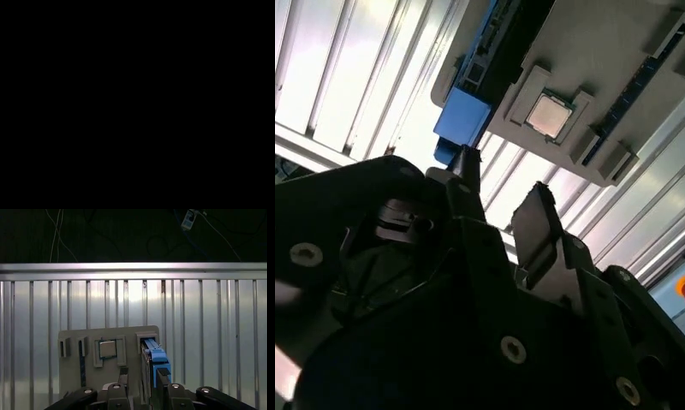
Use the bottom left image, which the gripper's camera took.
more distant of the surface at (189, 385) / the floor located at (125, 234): The floor located at (125, 234)
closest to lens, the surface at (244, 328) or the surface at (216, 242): The surface at (244, 328)
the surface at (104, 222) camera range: 117.6 cm
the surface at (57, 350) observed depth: 34.7 cm
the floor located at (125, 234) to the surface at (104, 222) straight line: 17.1 cm
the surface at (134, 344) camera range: 34.0 cm
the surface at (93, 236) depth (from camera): 117.5 cm
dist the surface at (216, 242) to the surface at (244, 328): 106.4 cm
